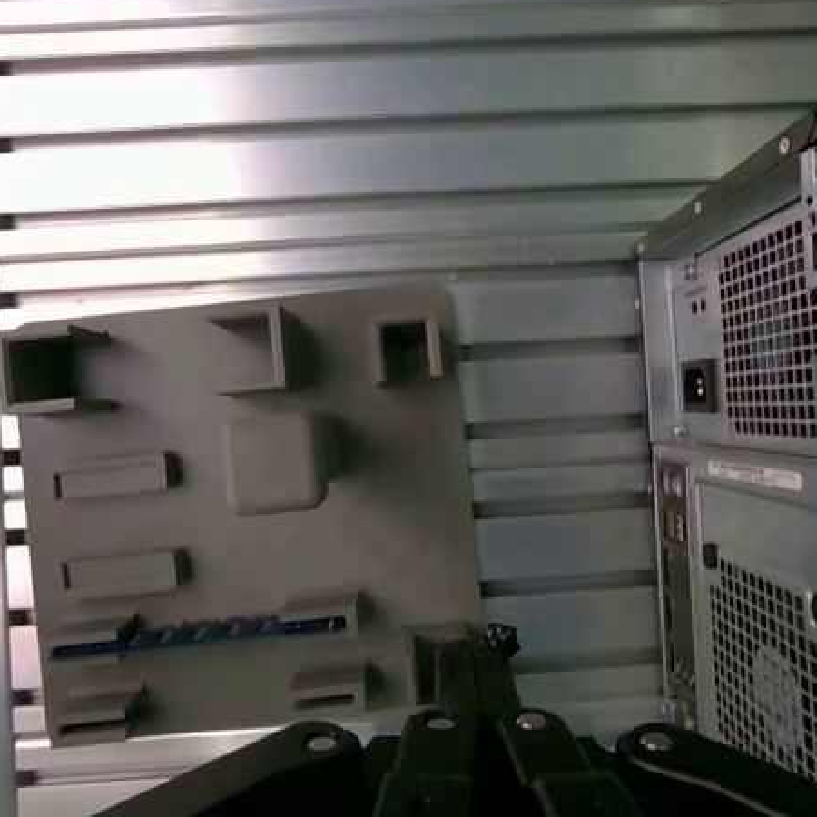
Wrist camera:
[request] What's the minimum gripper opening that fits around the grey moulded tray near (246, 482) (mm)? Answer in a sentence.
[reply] Measured across, the grey moulded tray near (246, 482) comes to 216 mm.
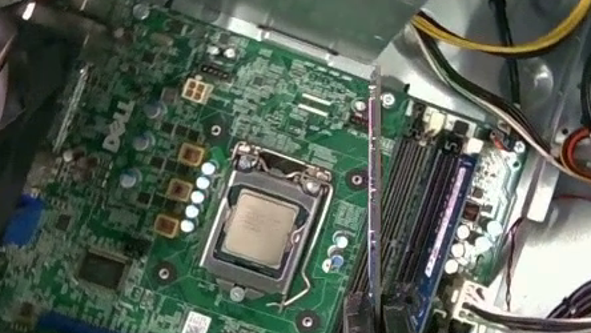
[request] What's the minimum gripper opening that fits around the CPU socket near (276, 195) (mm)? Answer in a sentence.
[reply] Measured across, the CPU socket near (276, 195) comes to 46 mm.
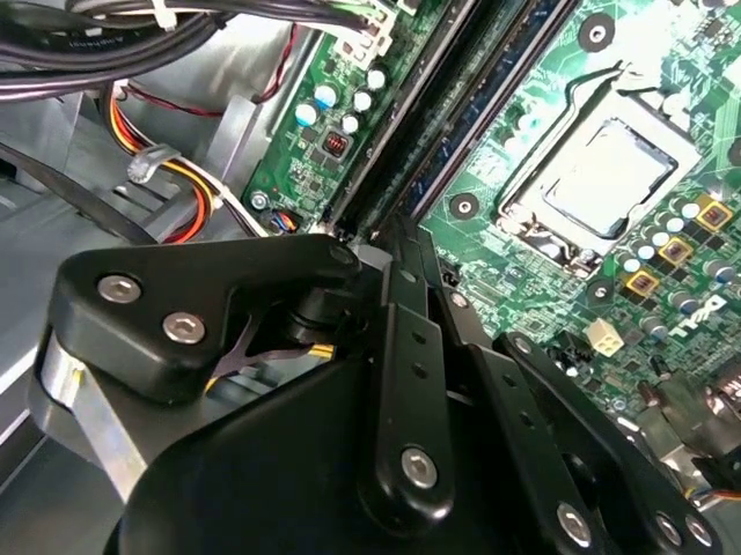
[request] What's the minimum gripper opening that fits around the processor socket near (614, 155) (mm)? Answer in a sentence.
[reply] Measured across, the processor socket near (614, 155) comes to 52 mm.
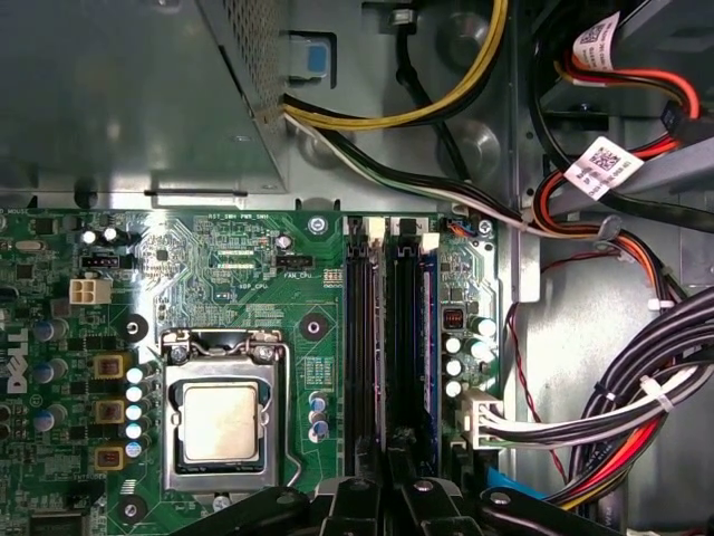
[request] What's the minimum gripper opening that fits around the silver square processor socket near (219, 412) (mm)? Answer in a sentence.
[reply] Measured across, the silver square processor socket near (219, 412) comes to 31 mm.
